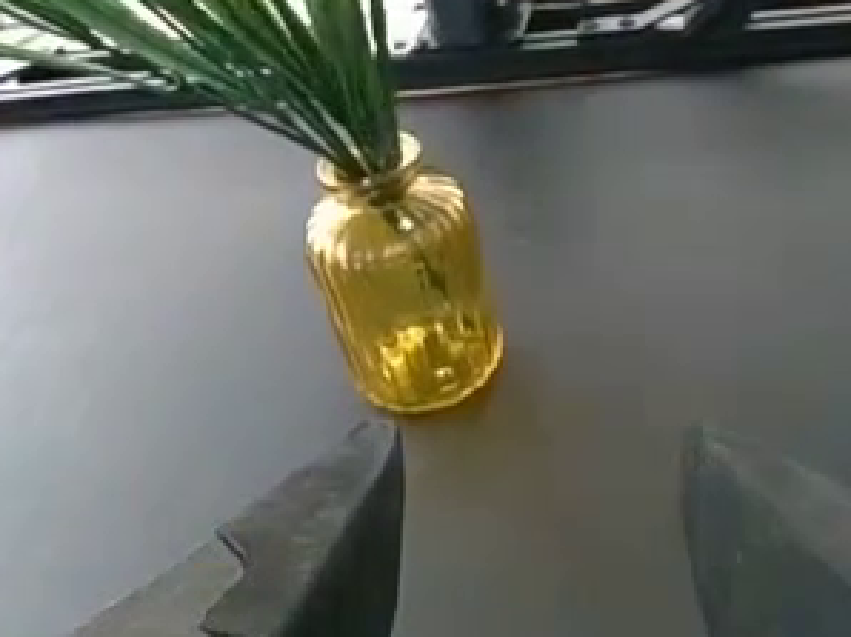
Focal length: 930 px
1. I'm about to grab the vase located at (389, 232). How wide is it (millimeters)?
~56 mm
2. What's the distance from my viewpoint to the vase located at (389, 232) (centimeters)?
~30.6 cm
